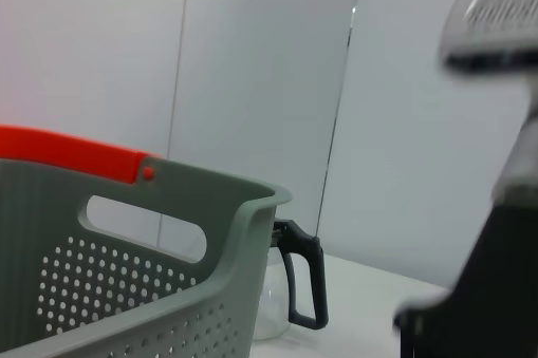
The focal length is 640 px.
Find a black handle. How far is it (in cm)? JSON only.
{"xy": [290, 239], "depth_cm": 62.1}
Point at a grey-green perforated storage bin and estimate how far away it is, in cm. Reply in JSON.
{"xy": [13, 270], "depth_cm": 47.9}
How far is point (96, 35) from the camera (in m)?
0.558
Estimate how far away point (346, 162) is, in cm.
99.8
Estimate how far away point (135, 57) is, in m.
0.605
